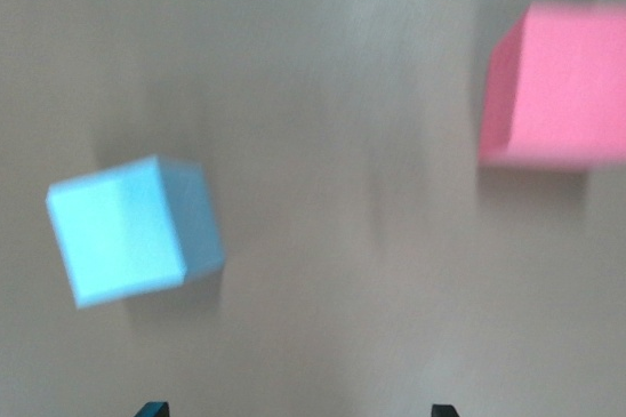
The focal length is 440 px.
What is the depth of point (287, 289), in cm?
27.7
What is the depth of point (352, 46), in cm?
25.5
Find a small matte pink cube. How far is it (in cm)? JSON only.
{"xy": [574, 77], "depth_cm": 19.2}
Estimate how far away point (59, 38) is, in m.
0.27
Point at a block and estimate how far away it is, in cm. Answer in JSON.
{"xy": [135, 227], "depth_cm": 21.8}
